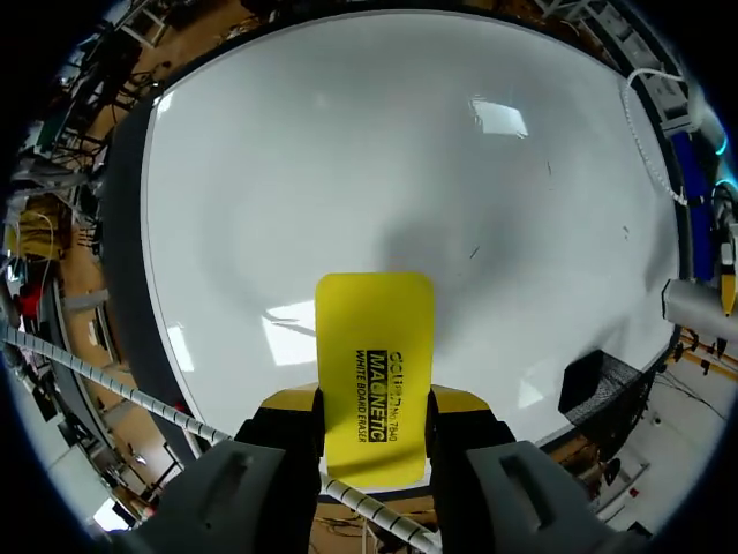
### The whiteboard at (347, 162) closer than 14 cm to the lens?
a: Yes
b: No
b

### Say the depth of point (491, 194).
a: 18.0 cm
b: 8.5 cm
a

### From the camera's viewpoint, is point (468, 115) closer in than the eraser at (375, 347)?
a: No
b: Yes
a

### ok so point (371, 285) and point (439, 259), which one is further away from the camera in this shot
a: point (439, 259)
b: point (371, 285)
a

